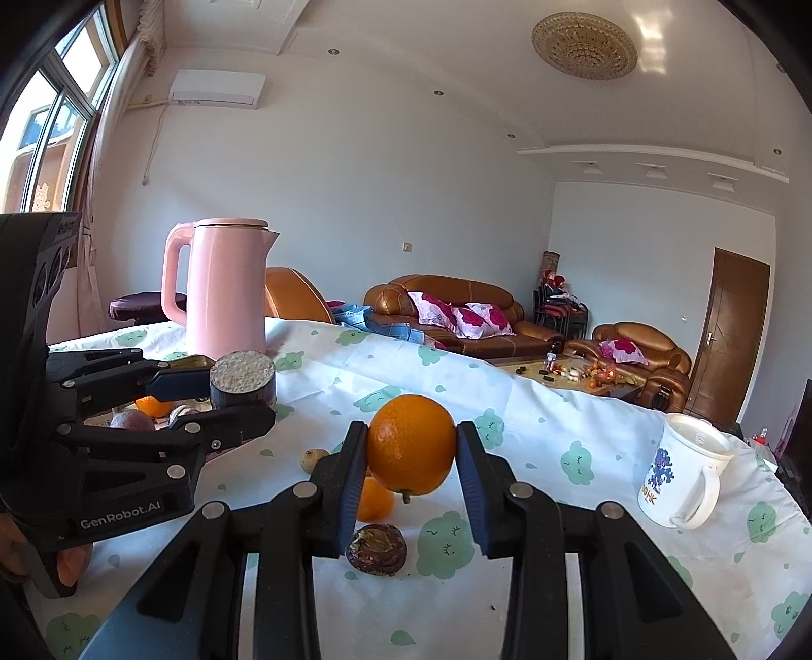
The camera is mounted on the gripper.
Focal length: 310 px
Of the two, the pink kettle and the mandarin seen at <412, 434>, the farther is the pink kettle.
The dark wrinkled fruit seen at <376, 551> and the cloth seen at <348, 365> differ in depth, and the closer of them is the dark wrinkled fruit.
